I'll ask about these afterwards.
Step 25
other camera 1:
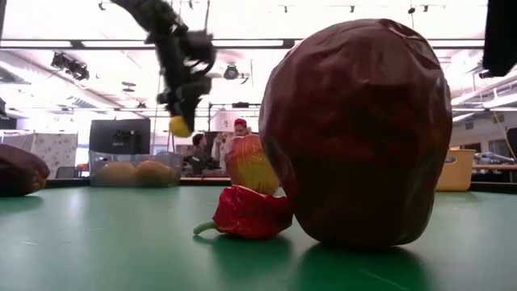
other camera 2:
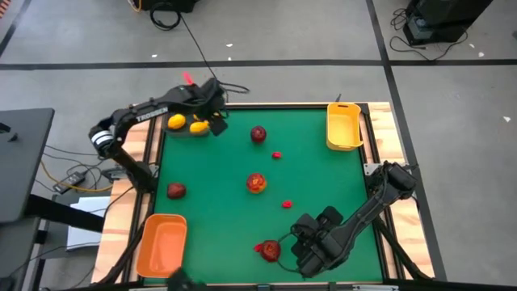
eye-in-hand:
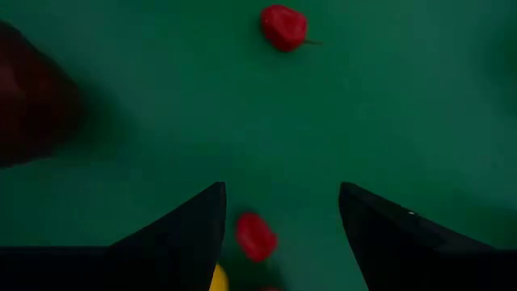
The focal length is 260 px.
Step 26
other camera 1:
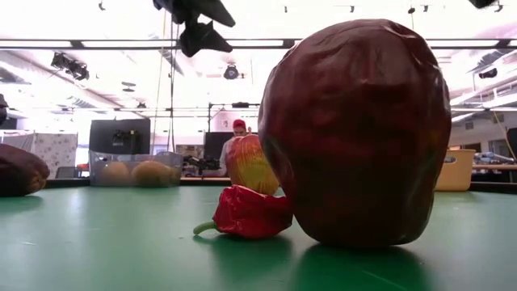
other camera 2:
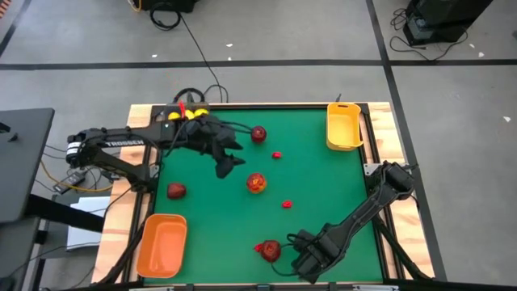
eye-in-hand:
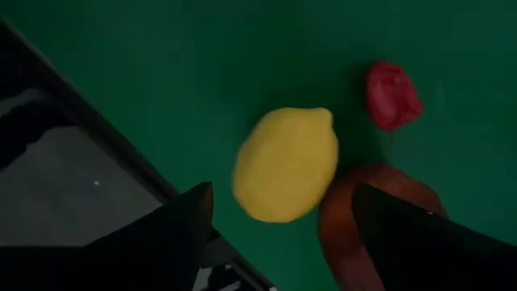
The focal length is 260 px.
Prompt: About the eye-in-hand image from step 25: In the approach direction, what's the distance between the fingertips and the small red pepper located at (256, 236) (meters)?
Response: about 0.058 meters

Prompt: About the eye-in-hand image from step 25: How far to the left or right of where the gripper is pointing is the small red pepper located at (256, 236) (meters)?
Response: left 0.014 meters

